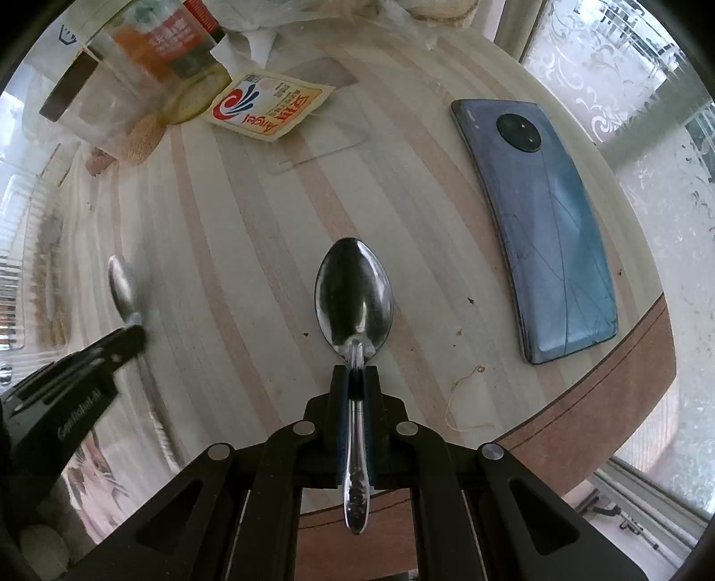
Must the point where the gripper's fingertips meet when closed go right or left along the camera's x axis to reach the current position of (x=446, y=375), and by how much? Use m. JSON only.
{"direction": "right", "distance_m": 0.043}

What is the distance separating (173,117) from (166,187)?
7.3 cm

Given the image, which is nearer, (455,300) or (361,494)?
(361,494)

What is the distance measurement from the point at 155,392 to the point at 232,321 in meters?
0.08

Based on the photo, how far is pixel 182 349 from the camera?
0.14m

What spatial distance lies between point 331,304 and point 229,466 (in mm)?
84

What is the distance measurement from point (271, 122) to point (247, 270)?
102 millimetres

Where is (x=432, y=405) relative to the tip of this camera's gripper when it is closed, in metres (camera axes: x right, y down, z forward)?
(0.036, 0.015, 0.002)

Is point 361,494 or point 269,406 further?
point 269,406

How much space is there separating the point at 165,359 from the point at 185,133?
0.18 m

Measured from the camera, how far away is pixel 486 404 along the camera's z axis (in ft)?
0.42

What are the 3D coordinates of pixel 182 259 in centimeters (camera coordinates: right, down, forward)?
(-11.1, -2.8, 14.8)

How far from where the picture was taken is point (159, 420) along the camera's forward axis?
13.9cm

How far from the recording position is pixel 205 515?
42 millimetres

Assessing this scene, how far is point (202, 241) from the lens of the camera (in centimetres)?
14.8

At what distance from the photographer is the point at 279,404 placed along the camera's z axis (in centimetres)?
13.4

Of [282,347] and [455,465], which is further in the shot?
[282,347]

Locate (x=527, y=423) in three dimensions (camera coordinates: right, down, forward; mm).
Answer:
(95, 68, 124)

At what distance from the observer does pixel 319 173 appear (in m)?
0.15

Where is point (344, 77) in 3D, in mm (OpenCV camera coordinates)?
(-11, -171, 157)

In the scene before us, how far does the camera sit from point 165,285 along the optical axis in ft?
0.48

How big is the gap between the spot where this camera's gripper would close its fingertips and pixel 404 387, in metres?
0.02

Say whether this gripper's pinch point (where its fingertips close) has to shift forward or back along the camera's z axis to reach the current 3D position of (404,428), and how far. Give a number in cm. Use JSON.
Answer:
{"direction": "back", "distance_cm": 5.0}

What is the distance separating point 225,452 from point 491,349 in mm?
128

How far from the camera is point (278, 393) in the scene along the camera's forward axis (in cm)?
13.5
